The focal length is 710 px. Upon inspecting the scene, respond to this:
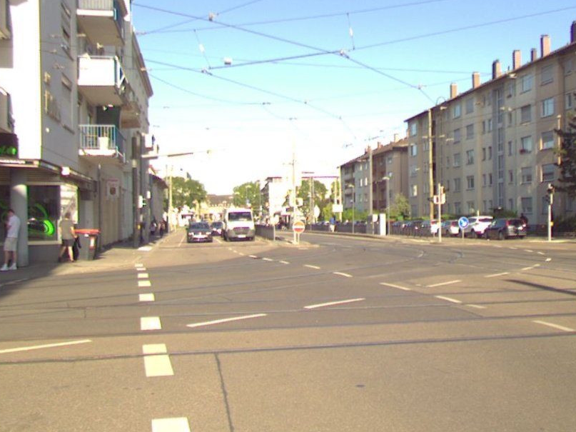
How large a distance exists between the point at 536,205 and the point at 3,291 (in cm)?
5581

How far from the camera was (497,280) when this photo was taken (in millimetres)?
14473

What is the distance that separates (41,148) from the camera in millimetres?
22488

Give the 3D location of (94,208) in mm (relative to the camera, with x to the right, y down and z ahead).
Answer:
(-9404, -364, 34806)

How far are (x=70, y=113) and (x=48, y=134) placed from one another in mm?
4861

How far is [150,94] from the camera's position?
7795 centimetres

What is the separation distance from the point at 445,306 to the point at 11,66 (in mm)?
16466

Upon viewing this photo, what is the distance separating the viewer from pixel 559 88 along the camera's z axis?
194 ft

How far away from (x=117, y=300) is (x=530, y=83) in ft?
191

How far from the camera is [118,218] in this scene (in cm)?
4668

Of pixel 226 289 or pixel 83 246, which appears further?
pixel 83 246

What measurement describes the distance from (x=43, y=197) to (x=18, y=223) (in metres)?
5.89

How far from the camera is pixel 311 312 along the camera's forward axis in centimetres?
1013

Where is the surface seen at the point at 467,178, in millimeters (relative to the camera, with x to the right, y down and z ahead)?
(19858, -3989, 78559)

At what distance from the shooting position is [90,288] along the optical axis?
14.3 meters

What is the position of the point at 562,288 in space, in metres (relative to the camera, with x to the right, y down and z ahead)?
(4.82, 1.25, 12.45)

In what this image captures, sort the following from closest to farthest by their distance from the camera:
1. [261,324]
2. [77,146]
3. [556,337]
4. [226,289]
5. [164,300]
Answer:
[556,337]
[261,324]
[164,300]
[226,289]
[77,146]

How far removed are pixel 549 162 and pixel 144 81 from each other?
3849cm

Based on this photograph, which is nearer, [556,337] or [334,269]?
[556,337]

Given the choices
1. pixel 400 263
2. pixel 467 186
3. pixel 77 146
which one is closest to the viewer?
pixel 400 263

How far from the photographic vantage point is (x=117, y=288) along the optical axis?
14408 millimetres

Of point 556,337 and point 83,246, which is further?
point 83,246

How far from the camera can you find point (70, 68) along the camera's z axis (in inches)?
1109
